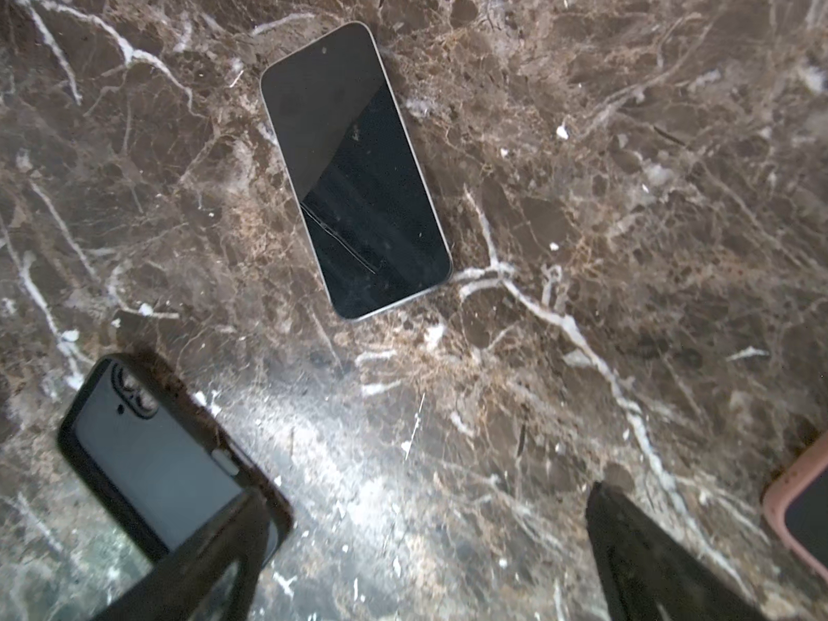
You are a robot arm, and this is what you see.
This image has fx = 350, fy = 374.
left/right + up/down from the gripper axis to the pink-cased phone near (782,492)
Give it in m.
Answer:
0.16 right; 0.05 down
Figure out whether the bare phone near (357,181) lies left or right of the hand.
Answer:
left
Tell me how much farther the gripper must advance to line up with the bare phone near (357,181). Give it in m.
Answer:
0.14
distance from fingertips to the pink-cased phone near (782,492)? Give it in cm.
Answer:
17
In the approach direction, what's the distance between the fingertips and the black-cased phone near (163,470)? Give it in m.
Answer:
0.09
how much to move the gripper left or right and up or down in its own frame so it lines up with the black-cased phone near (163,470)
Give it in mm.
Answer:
158 left; 90 down
